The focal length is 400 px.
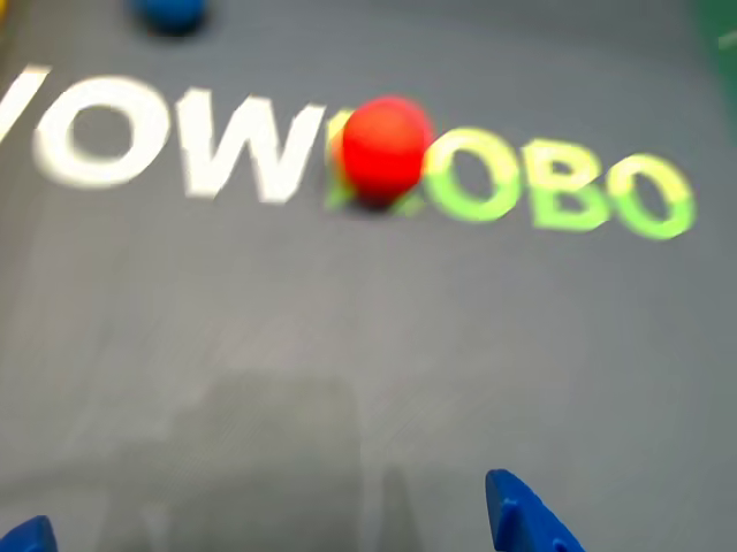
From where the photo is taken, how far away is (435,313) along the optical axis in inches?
6.27

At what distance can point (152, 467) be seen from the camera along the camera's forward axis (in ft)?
0.42

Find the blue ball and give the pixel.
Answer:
(173,10)

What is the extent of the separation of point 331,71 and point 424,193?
0.07 metres

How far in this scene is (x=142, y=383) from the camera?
0.446ft

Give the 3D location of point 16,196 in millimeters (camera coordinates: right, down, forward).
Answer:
(-130, -32, 147)

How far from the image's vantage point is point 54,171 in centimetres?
15.2

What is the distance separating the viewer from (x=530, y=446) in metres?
0.15

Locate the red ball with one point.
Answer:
[384,145]

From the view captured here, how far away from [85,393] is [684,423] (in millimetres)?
223

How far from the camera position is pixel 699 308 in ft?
0.58

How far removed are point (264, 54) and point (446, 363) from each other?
158 millimetres

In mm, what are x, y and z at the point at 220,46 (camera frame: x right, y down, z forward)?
(-65, -106, 180)

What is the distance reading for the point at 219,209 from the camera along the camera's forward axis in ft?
0.52

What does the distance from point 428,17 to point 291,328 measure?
0.567 feet

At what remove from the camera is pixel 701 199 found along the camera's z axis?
19.6 cm

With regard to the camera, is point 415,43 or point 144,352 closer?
point 144,352

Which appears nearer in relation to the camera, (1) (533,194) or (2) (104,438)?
(2) (104,438)
